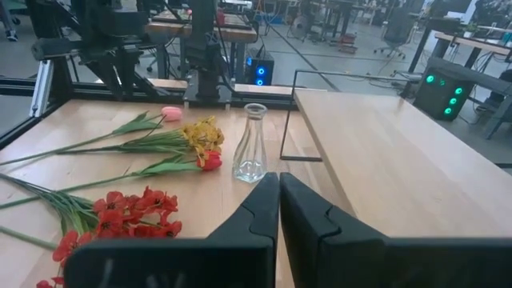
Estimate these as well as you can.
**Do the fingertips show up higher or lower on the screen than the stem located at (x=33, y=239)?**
In the picture, the fingertips appear higher than the stem located at (x=33, y=239).

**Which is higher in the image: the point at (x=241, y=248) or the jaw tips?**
In the image, the jaw tips appear higher than the point at (x=241, y=248).

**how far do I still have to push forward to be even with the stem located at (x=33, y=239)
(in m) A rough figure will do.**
Something like 0.16 m.

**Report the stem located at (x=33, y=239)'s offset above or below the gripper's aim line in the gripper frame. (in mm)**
You'd move 167 mm down.

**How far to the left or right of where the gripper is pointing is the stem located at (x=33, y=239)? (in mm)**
I'd say 283 mm to the left.

